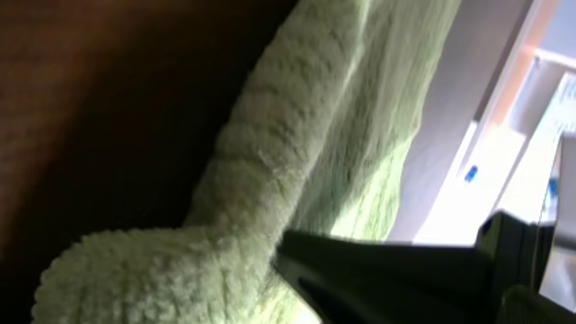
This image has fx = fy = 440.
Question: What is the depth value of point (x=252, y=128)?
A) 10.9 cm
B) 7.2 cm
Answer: A

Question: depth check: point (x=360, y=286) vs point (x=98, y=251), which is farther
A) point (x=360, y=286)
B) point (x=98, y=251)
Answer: A

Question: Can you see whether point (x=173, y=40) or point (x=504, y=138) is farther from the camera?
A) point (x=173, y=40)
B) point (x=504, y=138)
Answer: B

